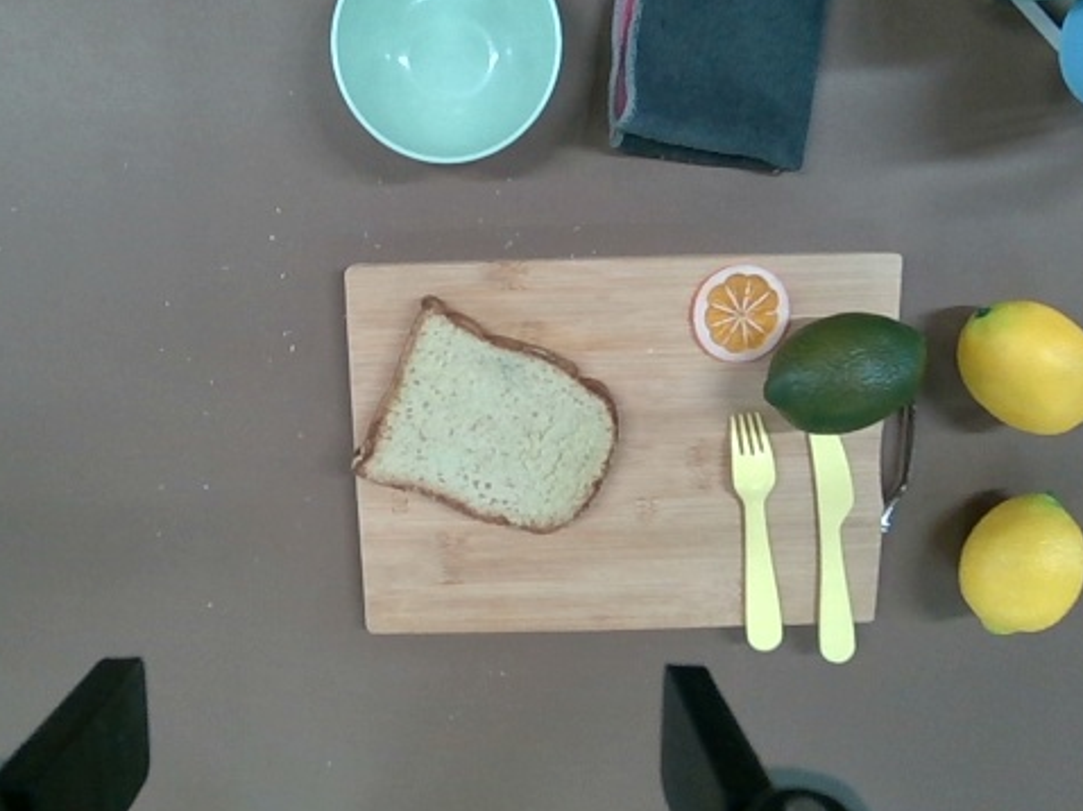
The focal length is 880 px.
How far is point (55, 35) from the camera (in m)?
0.510
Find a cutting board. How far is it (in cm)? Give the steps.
Position in the image: (649, 560)
Opposite edges: (622, 260), (633, 629)
Span in the image = √((633 − 622)² + (629 − 260)²) = 369 px
Physical span ≈ 24.0 cm
Distance from the camera = focal length × physical span / span in the image = 880 × 24.0 / 369 = 57.2 cm
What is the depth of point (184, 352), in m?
0.548
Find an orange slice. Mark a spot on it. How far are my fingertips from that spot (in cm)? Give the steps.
Where the fingertips would meet: at (412, 685), depth ≈ 16.4 cm
Orange slice: at (739, 306), depth ≈ 51.8 cm
Ahead = object depth − fingertip depth = 51.8 − 16.4 = 35.4 cm
Right of the fingertips ≈ 17.0 cm
Down from the fingertips ≈ -9.5 cm
Total distance = √(ahead² + right² + down²) = √(35.4² + 17.0² + (-9.5)²) = 40.4 cm
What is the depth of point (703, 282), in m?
0.518
